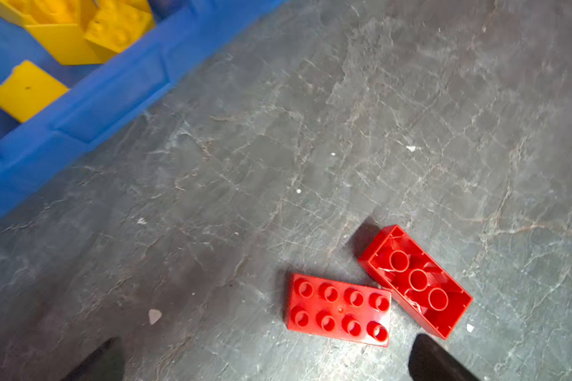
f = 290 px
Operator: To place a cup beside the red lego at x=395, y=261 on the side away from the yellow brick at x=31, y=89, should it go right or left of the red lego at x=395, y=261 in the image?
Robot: right
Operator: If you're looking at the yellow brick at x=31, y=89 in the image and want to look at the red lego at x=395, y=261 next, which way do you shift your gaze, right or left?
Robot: right
